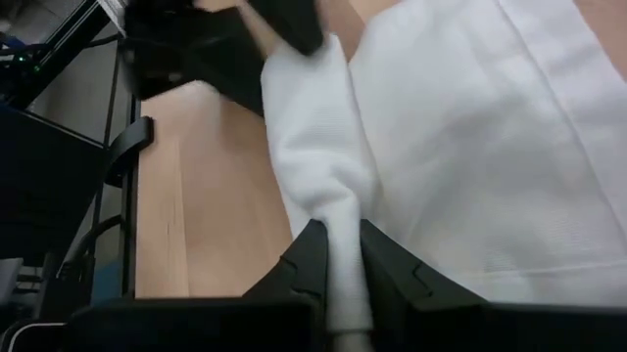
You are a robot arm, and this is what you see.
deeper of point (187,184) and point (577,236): Point (187,184).
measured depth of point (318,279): 6.5 centimetres.
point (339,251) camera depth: 9.0 centimetres.
